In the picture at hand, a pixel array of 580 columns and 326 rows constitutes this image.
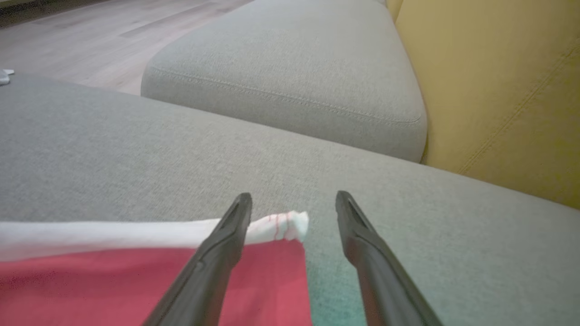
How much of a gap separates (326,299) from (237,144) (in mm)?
155

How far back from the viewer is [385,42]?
58.5 centimetres

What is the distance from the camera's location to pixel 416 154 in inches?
15.48

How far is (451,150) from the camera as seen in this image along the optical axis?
37.5 cm

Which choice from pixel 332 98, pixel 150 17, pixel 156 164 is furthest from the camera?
pixel 150 17

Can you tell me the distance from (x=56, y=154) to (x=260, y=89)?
285 millimetres

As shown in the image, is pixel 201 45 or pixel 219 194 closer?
pixel 219 194

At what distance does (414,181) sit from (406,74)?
36.9 cm

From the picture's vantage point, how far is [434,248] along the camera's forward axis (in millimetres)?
154

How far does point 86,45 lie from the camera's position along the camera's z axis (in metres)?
1.294

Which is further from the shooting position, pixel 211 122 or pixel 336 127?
pixel 336 127

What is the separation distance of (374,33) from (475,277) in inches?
27.18

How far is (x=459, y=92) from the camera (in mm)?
377

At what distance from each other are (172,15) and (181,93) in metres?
2.106

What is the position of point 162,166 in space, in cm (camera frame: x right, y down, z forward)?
(-10.6, -1.2, 18.3)

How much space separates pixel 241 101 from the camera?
390mm

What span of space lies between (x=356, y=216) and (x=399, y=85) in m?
0.424

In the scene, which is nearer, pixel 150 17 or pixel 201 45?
pixel 201 45

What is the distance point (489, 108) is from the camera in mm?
310

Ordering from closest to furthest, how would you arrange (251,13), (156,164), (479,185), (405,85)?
(156,164) → (479,185) → (405,85) → (251,13)

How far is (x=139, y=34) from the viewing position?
1.483 metres

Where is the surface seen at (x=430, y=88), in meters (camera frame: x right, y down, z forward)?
(0.305, -0.201, 0.478)

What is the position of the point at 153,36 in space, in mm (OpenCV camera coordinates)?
(-927, -980, 1475)
